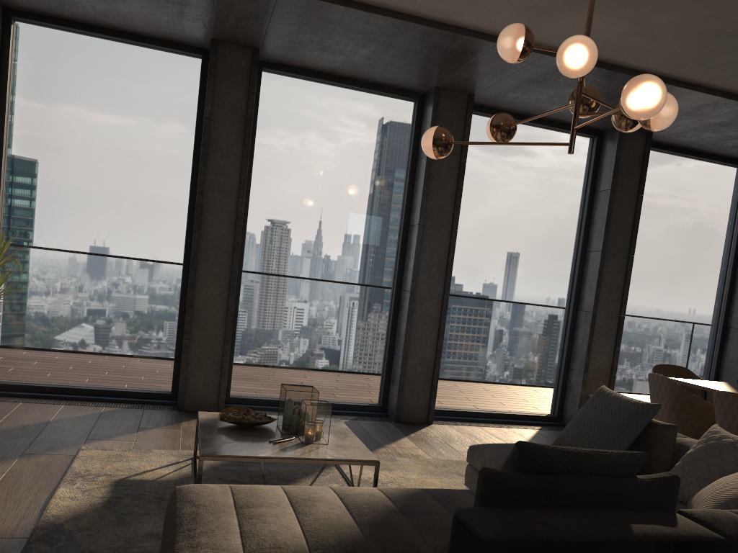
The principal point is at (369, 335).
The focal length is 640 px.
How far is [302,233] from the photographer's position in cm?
569

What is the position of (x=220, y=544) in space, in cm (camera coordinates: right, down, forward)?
(-48, 68, 205)

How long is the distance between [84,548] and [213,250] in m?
3.04

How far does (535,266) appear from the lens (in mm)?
6361

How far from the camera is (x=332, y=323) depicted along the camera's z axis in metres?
5.86

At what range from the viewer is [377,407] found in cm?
603

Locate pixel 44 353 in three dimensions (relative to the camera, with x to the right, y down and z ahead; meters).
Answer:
(-2.67, 0.16, 5.24)

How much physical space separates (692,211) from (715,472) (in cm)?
471

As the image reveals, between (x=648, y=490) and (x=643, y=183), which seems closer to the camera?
(x=648, y=490)

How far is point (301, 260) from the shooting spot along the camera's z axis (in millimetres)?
5722

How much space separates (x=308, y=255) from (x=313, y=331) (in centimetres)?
70

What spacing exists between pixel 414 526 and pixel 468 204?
168 inches

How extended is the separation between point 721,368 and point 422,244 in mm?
3859

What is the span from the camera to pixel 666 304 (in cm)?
683

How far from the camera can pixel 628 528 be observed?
201 cm

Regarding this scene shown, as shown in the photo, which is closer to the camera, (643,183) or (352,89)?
(352,89)

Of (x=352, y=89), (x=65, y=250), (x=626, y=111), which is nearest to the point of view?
(x=626, y=111)

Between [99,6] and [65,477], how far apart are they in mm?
3402

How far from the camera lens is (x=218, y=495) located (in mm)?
2465

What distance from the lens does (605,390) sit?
3.86 meters

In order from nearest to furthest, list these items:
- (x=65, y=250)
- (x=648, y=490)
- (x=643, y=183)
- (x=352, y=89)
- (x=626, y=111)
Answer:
(x=648, y=490)
(x=626, y=111)
(x=65, y=250)
(x=352, y=89)
(x=643, y=183)

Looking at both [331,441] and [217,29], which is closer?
[331,441]

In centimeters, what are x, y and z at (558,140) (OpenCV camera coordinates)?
(186, -191, 627)
